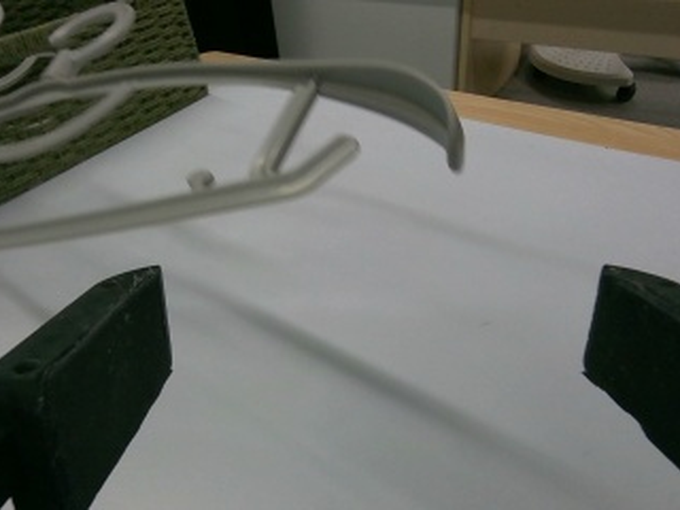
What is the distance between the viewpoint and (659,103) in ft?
5.27

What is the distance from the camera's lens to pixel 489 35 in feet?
4.58

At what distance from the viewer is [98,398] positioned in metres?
0.07

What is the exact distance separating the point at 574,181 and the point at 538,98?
157.4cm

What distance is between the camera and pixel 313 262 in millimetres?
313

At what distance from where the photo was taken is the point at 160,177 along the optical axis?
41.5cm

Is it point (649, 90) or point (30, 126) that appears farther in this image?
point (649, 90)

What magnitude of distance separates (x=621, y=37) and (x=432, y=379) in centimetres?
135.2

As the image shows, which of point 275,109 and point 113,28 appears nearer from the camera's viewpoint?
point 113,28

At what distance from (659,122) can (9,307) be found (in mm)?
1818

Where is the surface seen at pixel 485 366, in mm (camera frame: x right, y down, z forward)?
(76, 58, 240)

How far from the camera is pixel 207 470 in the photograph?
214 millimetres

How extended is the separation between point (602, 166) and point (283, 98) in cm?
32.6

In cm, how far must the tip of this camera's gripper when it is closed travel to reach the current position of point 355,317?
16.5

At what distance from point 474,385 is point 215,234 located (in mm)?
213

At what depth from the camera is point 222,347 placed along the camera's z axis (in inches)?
10.51

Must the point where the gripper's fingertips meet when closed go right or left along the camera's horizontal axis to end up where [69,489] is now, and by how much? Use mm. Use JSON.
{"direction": "left", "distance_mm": 45}

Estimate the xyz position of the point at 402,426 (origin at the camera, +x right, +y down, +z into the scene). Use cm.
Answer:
(3.0, 8.2, 22.1)

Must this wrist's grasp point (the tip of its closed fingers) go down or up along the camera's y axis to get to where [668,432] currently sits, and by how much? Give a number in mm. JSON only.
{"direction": "down", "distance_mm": 23}

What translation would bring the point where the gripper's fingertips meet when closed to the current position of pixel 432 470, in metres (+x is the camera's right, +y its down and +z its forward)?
(0.033, 0.089, 0.092)

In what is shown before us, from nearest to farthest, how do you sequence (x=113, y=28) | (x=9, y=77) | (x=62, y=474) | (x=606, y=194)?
(x=62, y=474)
(x=606, y=194)
(x=9, y=77)
(x=113, y=28)

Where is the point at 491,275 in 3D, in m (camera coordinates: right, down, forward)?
(0.094, 0.013, 0.288)

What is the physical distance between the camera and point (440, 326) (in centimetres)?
26.3

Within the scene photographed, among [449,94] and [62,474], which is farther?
[449,94]

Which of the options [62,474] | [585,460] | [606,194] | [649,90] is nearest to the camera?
[62,474]

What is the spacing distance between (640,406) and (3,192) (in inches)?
19.04

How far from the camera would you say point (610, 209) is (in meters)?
0.32
